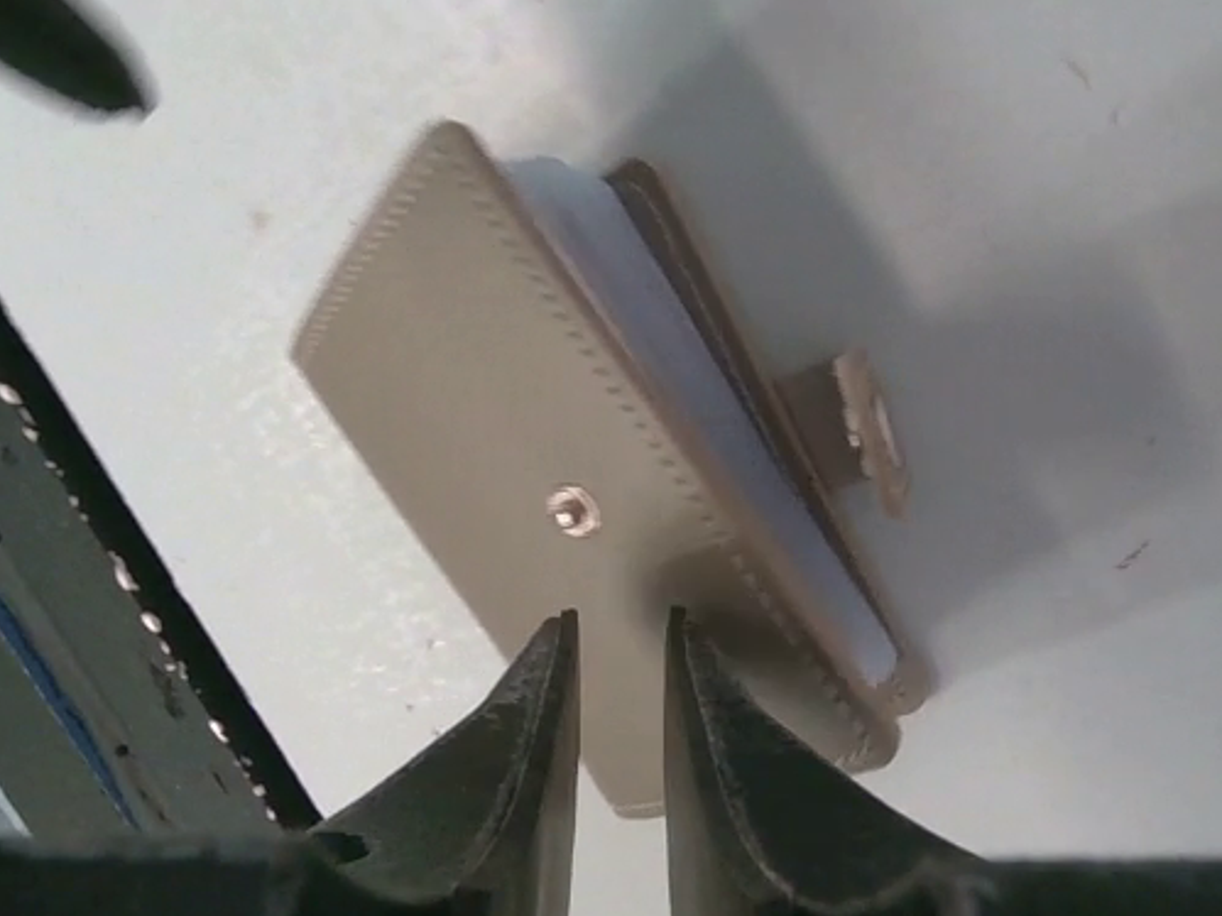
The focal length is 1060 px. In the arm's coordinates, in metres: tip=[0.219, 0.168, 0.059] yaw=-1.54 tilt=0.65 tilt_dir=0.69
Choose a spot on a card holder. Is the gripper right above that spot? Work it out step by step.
Card holder: at (574, 505)
Going straight down, the gripper lands at: (647, 610)
Offset right in the image ≈ -0.013 m
Offset up in the image ≈ 0.015 m
Image right, in the arm's axes = (cos(yaw), sin(yaw)) = (cos(-1.54), sin(-1.54)) = (0.031, -1.000)
Image up, in the arm's axes = (-sin(yaw), cos(yaw)) = (1.000, 0.031)
Move = offset right × image right + offset up × image up = -0.013 × (0.031, -1.000) + 0.015 × (1.000, 0.031) = (0.015, 0.013) m
New position = tip + move = (0.219, 0.168) + (0.015, 0.013) = (0.234, 0.181) m
Length of the move = √(0.015² + 0.013²) = 0.01985 m
Lined up (within 0.02 m)? 0.01985 < 0.02, so yes
